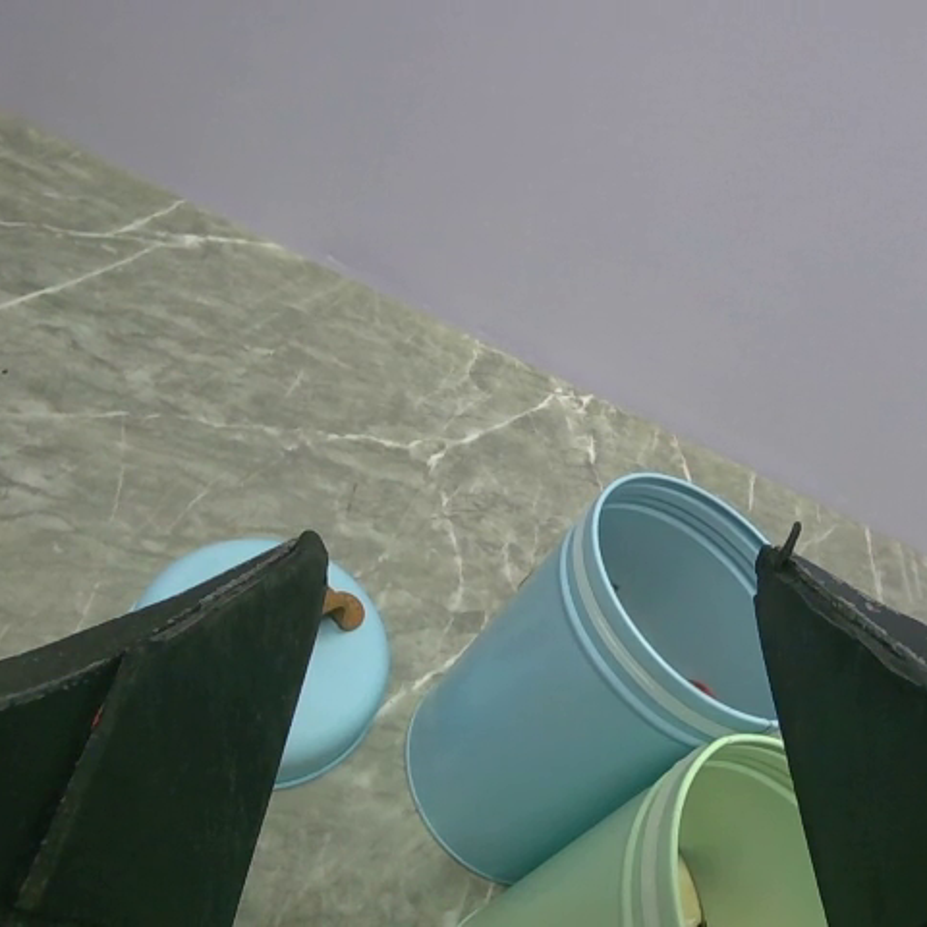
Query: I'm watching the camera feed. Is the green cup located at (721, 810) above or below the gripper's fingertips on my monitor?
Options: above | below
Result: below
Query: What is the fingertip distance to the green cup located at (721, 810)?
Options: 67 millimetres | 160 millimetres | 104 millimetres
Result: 160 millimetres
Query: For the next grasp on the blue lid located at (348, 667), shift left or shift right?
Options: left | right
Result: left
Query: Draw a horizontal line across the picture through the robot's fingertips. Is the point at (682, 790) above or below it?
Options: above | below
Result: below
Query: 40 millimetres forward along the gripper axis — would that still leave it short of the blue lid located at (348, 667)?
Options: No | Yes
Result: Yes
